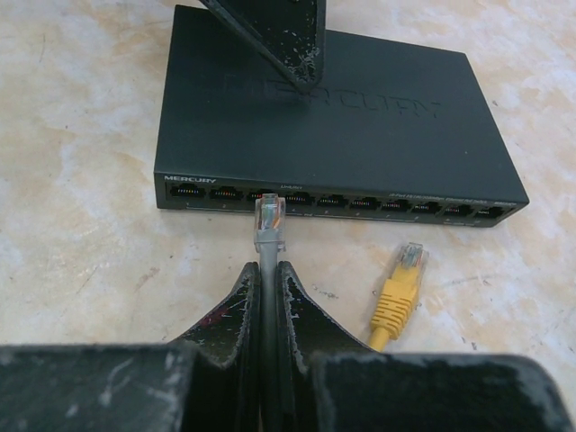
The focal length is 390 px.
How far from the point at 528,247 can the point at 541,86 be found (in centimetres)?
13.8

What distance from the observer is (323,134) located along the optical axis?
0.534 ft

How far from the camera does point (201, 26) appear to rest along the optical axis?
179 mm

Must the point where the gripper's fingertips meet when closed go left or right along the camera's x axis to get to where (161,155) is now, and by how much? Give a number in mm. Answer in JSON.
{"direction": "left", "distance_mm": 40}

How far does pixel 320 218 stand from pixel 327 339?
0.098 metres

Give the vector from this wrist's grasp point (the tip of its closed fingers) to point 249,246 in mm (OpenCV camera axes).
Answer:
(-10, -9, 11)

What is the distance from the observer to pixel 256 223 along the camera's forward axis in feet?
0.461

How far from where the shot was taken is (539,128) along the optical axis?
244mm

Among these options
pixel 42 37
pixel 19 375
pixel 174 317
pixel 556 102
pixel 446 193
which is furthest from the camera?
pixel 556 102

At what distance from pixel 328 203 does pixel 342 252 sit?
0.022 metres

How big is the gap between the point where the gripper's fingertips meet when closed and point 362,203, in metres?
0.050

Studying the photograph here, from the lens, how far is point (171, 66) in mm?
163

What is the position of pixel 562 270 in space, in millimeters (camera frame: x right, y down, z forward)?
(136, 27, 192)

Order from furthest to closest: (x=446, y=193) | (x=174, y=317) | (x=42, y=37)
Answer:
(x=42, y=37)
(x=446, y=193)
(x=174, y=317)

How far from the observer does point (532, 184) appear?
21.7 centimetres

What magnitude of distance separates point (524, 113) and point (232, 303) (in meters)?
0.237

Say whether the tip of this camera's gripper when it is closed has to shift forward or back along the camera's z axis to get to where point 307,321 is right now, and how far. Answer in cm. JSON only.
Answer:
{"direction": "back", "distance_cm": 5.9}

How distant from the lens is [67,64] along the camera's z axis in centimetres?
18.3

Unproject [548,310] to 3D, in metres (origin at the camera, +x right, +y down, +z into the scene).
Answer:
(0.120, 0.043, 0.179)

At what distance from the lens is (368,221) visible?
17.9 centimetres

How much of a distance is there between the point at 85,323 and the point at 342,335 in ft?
0.313

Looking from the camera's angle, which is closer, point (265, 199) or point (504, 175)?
point (265, 199)

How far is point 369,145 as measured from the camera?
166mm

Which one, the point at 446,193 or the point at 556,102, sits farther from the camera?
the point at 556,102

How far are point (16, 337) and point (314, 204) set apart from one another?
0.115m

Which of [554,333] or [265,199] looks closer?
[265,199]

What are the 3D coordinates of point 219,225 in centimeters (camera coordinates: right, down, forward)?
(-2.9, 0.4, 16.1)
